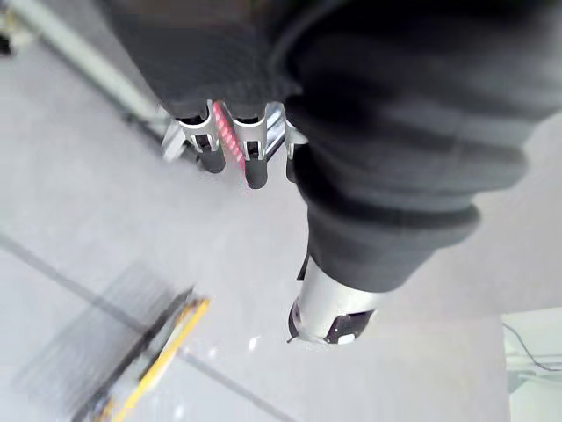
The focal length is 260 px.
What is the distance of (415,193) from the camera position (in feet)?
0.442

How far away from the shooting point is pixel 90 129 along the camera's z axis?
2.023 feet

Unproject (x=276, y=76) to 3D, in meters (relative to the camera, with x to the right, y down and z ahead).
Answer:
(-0.003, -0.044, 0.080)

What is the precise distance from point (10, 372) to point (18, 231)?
0.235 meters

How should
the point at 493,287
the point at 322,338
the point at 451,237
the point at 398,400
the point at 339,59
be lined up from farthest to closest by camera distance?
the point at 493,287 > the point at 398,400 > the point at 322,338 > the point at 451,237 > the point at 339,59

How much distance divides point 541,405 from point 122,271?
1.648 m

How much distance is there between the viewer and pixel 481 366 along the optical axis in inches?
44.40

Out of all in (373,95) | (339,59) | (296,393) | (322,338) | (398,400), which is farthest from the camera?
(398,400)

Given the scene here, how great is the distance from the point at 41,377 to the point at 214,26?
2.033 feet

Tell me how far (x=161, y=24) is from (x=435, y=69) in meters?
0.086

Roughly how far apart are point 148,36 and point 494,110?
11.7 centimetres

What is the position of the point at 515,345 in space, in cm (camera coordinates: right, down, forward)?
(106.0, 58.2, 123.8)

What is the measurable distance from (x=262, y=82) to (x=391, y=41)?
0.130 feet

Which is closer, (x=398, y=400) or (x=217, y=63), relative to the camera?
(x=217, y=63)

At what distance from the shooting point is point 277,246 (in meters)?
0.826

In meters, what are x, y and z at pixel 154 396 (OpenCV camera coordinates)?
(-0.259, 0.339, 0.519)

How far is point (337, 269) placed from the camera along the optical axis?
0.197 m

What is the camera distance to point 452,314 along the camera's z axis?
1126mm

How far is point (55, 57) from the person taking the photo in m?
0.624

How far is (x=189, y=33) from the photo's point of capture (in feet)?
0.281

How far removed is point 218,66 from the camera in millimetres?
96

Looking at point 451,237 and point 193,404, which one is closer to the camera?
point 451,237

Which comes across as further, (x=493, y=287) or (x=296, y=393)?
(x=493, y=287)
